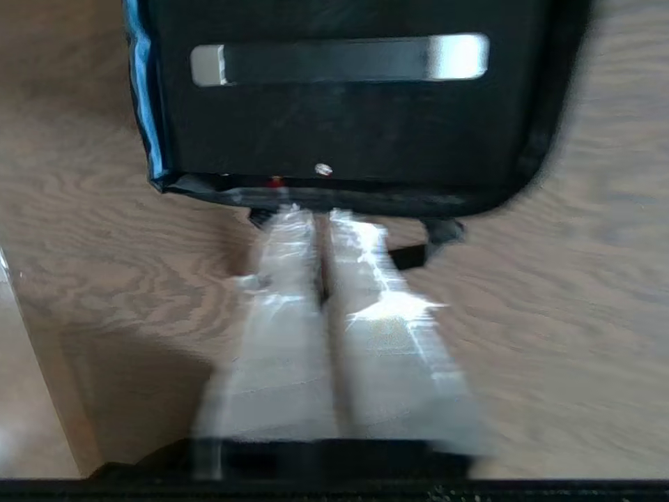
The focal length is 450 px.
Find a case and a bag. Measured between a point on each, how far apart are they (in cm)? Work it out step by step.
Case: pixel (339, 125), depth ≈ 31.9 cm
Bag: pixel (534, 139), depth ≈ 28.0 cm
Gap across the image ≈ 11.9 cm
Depth gap = 31.9 − 28.0 = 3.9 cm
Straight-line distance = √(gap across the image² + depth gap²) = √(11.9² + 3.9²) = 12.5 cm
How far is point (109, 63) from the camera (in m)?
0.526
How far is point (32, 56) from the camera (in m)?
0.557
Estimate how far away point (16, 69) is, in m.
0.570
